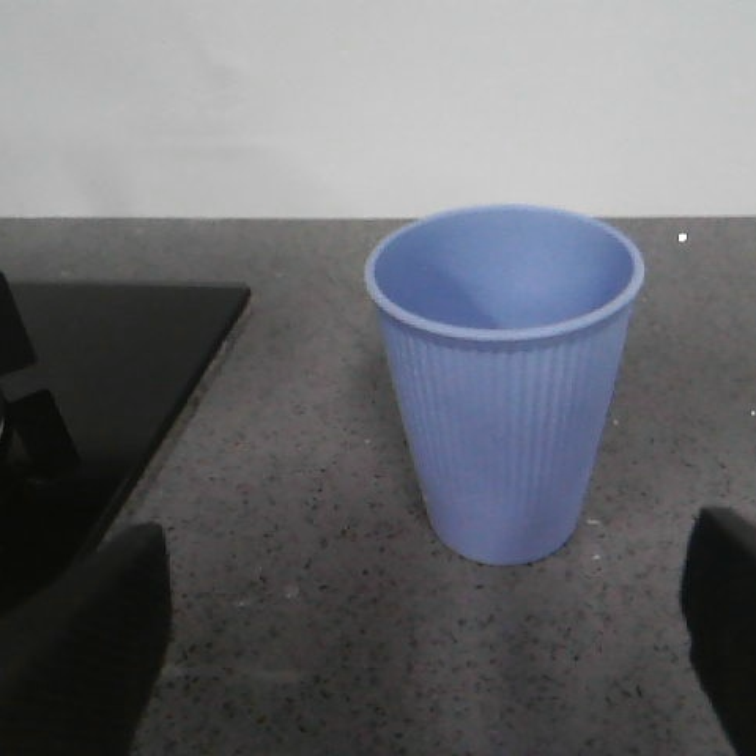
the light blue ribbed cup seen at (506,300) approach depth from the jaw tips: 6.7in
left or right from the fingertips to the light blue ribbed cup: right
